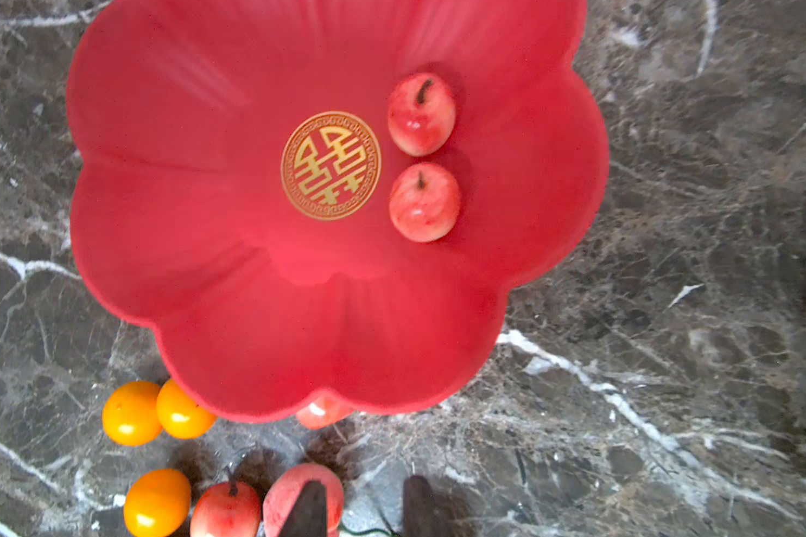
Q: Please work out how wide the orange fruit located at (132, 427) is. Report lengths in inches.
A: 1.1 inches
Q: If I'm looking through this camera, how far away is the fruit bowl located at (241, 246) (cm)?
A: 21.5 centimeters
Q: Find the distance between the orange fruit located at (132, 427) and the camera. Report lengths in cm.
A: 19.7 centimeters
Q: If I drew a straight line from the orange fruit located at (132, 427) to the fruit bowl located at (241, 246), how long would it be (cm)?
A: 10.9 centimeters
